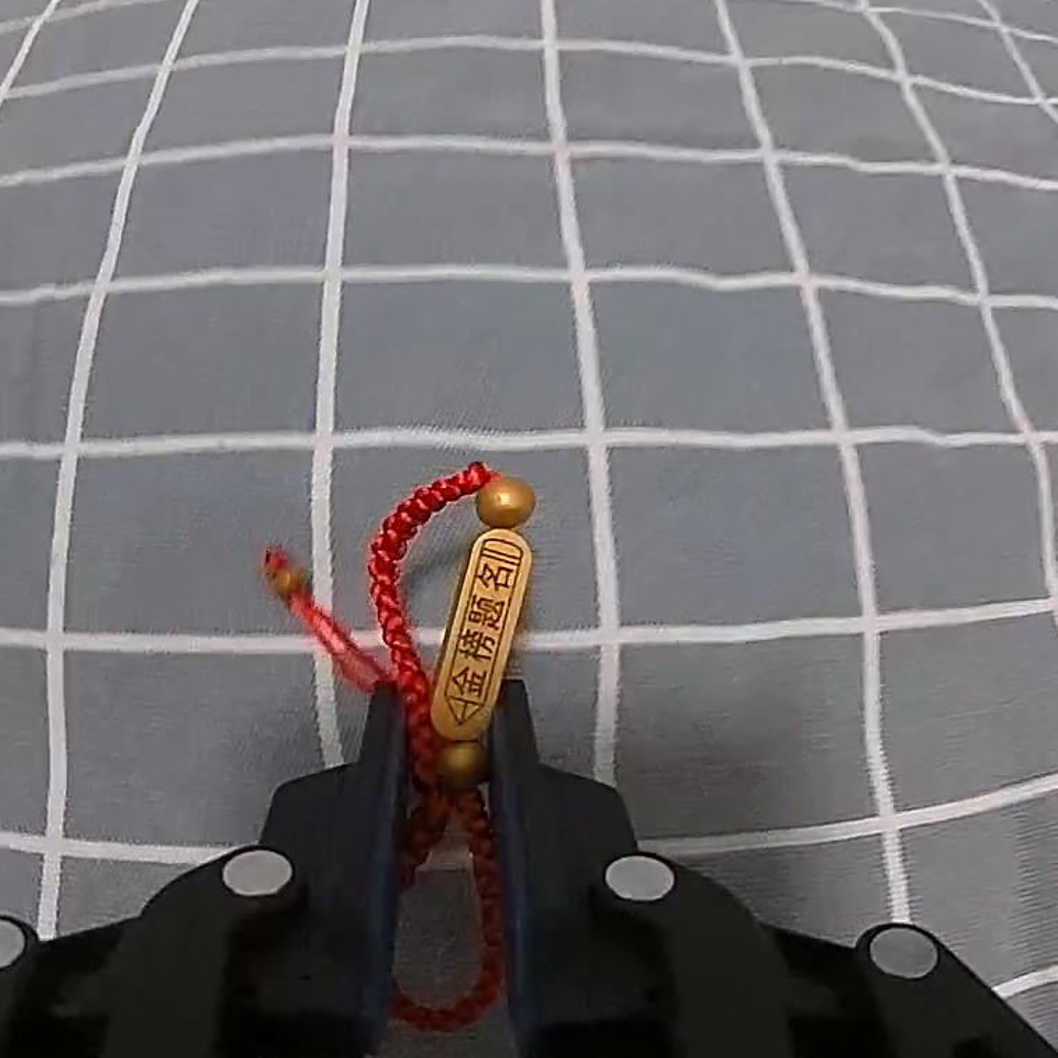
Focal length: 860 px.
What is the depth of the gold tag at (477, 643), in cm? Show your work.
Real size ≈ 2.8 cm
Edge pixels: (451, 739), (509, 530)
Size in the image = √((509 - 451)² + (739 - 530)²) = 217 px
Distance from the camera = focal length × real size / size in the image = 860 × 2.8 / 217 = 11.1 cm
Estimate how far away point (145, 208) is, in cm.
17.4
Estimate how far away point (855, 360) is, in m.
0.161
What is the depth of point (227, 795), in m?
0.130
